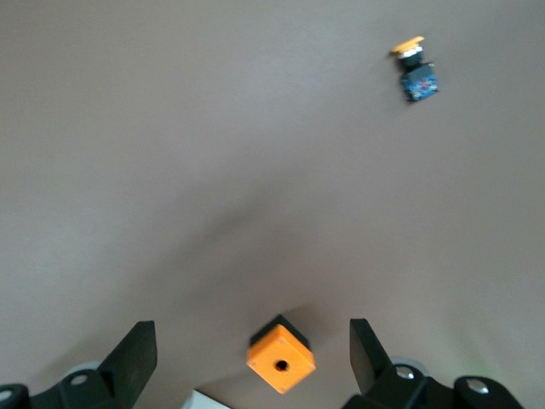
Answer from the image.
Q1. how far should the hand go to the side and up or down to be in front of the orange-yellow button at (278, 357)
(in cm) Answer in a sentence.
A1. In the wrist camera view, aligning the jaws with the orange-yellow button at (278, 357) takes a move of 2.1cm to the right and 20.7cm down.

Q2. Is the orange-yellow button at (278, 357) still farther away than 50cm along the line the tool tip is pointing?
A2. no

